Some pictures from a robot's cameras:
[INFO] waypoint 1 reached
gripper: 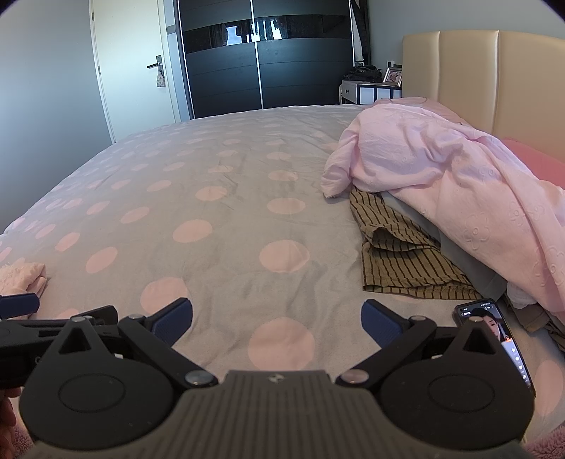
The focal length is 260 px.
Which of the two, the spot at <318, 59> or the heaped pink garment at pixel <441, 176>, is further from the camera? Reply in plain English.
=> The spot at <318, 59>, by depth.
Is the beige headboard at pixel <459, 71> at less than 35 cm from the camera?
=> no
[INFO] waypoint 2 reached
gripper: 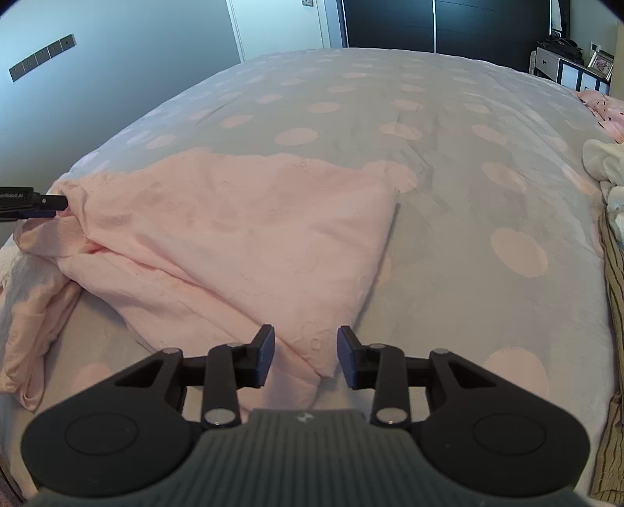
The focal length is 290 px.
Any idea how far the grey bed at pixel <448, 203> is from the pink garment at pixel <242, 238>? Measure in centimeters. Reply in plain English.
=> Best guess: 23.0 cm.
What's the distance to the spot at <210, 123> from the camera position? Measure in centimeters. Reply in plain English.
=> It's 56.6 cm away.
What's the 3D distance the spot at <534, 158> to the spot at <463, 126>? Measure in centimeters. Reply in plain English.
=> Roughly 14.3 cm.
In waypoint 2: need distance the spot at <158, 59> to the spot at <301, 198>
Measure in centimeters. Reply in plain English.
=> Roughly 204.3 cm in a straight line.
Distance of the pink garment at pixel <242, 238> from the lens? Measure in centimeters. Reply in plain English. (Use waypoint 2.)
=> Somewhere near 22.8 cm.
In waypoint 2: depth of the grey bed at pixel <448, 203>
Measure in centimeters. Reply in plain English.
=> Its depth is about 30.4 cm.
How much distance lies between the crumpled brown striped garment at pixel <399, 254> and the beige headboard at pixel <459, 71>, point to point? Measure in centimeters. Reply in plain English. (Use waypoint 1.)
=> That's roughly 116.1 cm.
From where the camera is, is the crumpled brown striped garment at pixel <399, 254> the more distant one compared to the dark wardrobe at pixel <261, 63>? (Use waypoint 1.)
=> no
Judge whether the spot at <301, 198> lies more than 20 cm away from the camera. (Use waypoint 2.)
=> yes
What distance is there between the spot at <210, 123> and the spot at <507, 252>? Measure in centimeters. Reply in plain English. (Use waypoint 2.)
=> approx 60.5 cm
